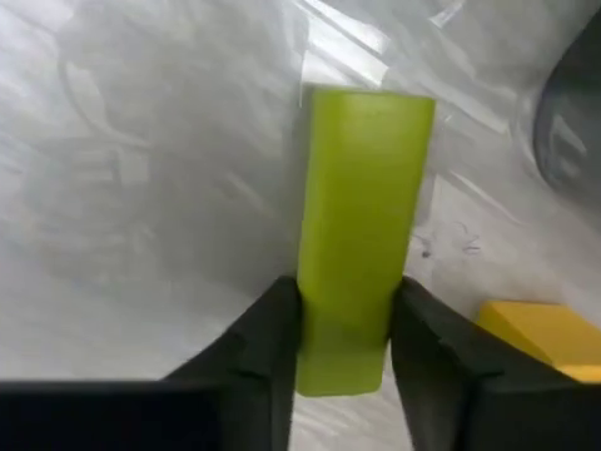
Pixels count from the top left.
* **the surface at [102, 326]–the surface at [140, 261] distance:** 0.9 in
* **3D dist the surface at [536, 179] to the surface at [451, 231]:** 1.0 in
* **the surface at [140, 261] depth value:** 3.9 in
* **the surface at [278, 95] observed depth:** 3.5 in
* **distance camera to the surface at [580, 165]:** 4.2 in
* **the surface at [580, 165] → the surface at [278, 95] length:** 3.2 in
